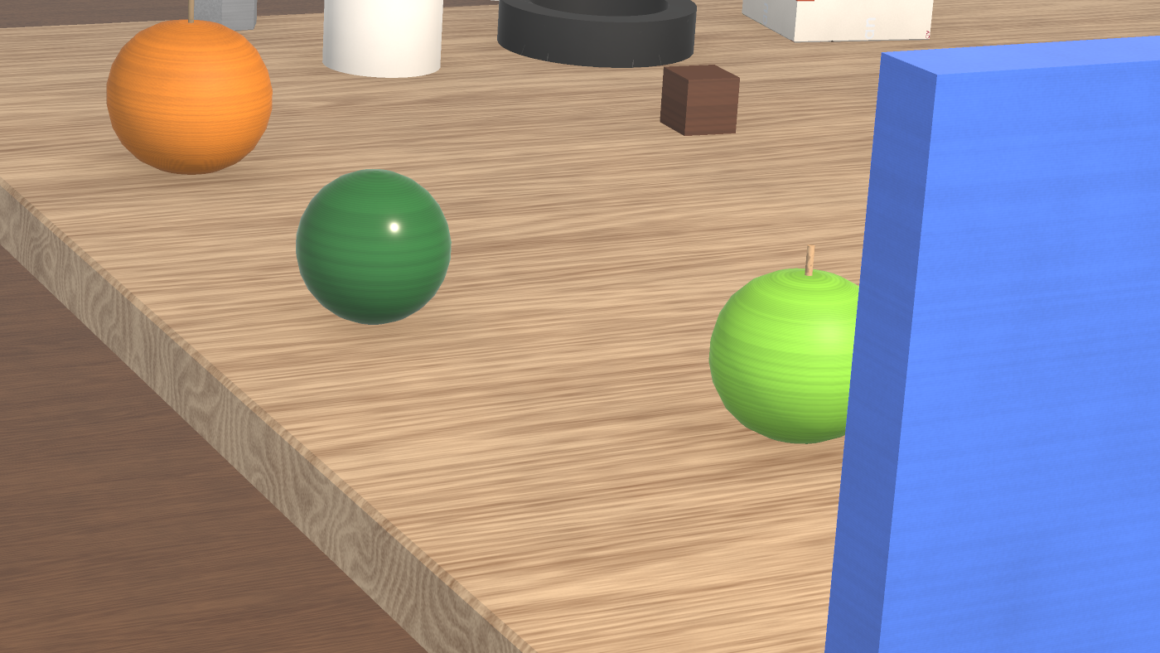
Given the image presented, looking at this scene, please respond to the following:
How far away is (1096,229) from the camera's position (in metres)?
0.589

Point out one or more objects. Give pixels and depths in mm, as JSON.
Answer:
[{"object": "block", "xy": [699, 99], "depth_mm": 1326}, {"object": "ball", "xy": [373, 246], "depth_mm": 1000}]

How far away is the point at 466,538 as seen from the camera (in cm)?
84.6

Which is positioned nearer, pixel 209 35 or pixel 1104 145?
pixel 1104 145

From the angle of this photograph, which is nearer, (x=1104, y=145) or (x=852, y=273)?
(x=1104, y=145)

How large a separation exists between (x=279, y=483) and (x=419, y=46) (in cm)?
51.6

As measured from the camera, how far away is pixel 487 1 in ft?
15.578

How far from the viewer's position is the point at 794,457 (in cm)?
92.8

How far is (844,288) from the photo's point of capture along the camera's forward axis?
3.035 ft

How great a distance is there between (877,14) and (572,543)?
0.763 m

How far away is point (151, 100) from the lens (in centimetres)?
117.7

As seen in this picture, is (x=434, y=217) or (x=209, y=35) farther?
(x=209, y=35)

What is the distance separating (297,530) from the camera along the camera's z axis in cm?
250.6

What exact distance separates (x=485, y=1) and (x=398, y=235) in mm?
3781

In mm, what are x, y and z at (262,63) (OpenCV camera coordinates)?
(-136, -113, 1205)

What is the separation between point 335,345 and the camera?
1008 mm

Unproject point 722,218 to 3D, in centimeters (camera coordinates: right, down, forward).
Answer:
(6.1, -4.6, 119.8)

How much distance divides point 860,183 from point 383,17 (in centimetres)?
27.4
